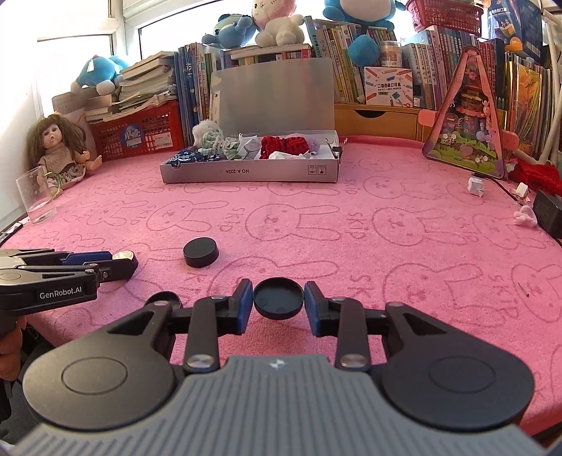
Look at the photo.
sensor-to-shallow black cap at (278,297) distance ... 15.1 centimeters.
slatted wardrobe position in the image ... Not found.
